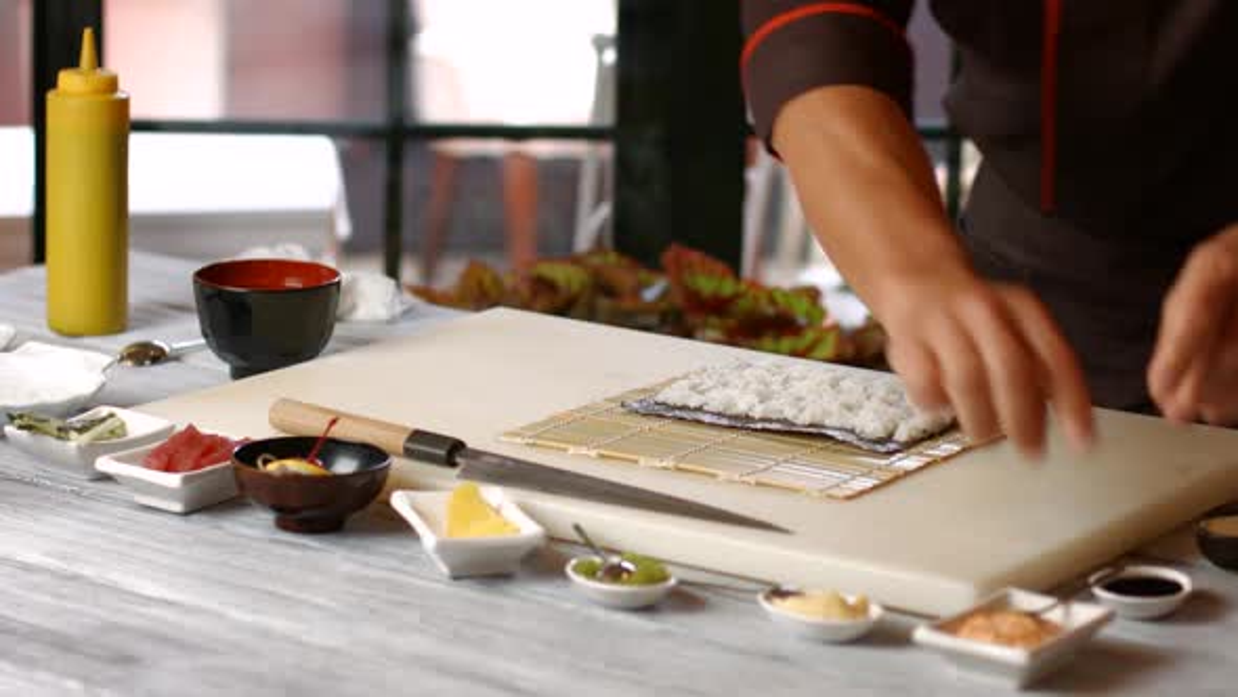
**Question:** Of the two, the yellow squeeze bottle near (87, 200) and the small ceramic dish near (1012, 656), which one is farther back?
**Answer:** the yellow squeeze bottle

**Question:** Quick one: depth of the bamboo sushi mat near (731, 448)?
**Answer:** 2.05 m

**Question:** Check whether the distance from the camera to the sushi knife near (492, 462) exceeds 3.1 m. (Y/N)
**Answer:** N

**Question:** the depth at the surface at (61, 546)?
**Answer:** 1.91 m

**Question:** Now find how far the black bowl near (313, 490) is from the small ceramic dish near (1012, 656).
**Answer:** 0.48 m

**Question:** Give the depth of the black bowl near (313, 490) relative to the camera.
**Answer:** 1.90 m

